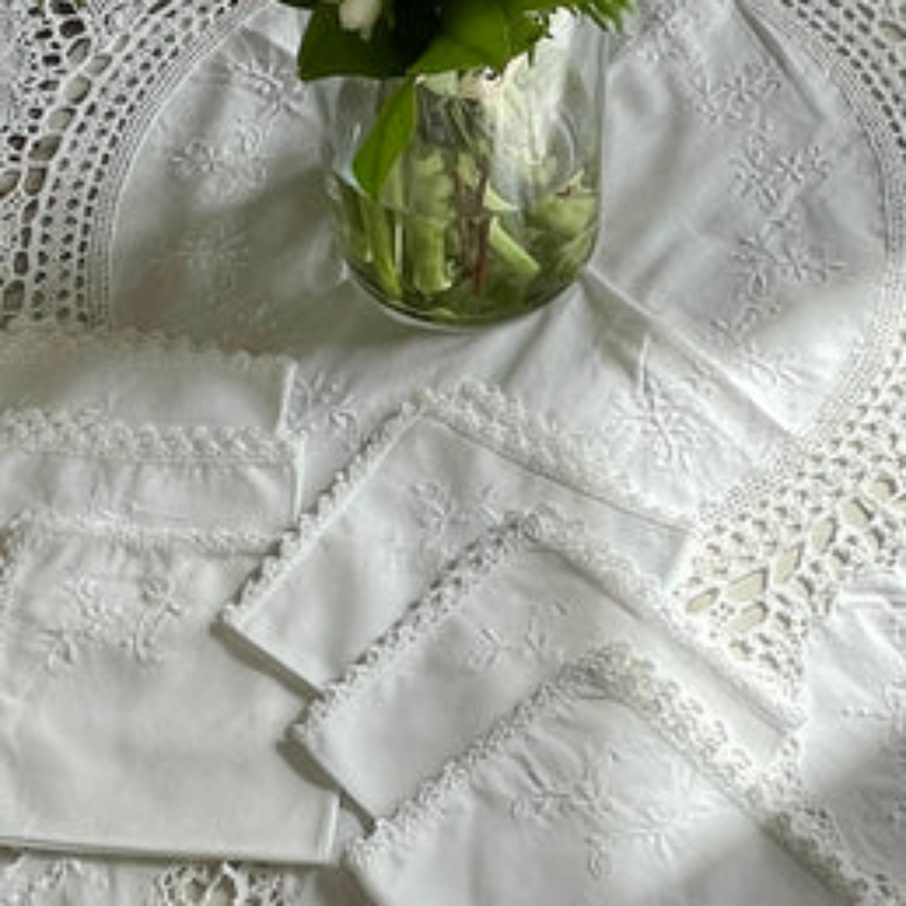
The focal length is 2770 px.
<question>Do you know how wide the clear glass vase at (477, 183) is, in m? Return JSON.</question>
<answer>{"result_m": 0.15}</answer>
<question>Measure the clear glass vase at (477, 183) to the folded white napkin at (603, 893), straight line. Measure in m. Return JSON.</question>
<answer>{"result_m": 0.38}</answer>
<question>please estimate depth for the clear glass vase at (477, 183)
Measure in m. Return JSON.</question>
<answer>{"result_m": 1.43}</answer>
